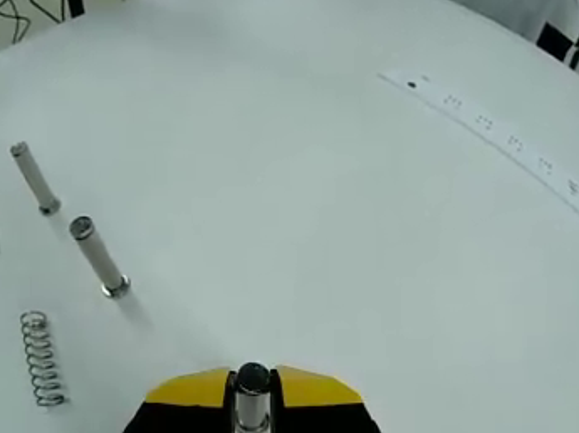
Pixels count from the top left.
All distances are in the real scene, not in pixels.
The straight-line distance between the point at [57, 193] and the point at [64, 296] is 3 inches.
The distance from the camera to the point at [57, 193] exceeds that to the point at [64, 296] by 2 inches.
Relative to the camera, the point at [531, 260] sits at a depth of 9 inches.
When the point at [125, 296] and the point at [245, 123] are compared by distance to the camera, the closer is the point at [125, 296].
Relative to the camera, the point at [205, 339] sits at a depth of 7 inches.
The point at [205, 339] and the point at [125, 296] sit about 2 inches from each other.
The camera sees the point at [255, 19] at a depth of 18 inches.
